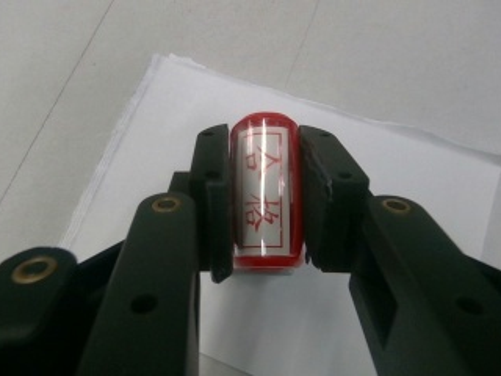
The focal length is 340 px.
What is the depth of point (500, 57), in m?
0.15
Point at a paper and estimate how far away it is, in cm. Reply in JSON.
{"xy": [282, 329], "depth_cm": 12.4}
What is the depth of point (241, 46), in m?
0.15
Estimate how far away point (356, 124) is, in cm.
14.2
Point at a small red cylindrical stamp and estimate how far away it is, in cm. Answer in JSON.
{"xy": [263, 135], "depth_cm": 10.6}
